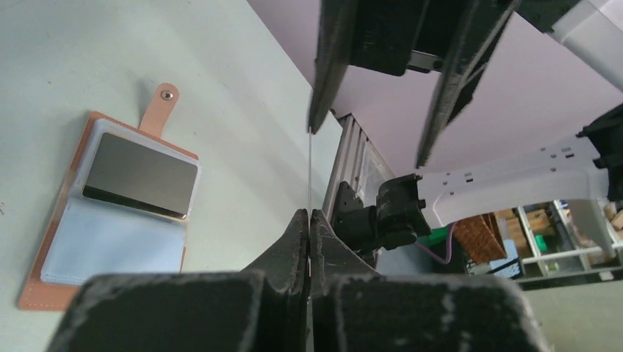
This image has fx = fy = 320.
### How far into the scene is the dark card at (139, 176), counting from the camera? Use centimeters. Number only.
26.7

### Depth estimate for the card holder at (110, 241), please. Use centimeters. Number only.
24.0

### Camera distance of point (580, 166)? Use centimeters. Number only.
33.6

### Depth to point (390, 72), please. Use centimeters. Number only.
20.7

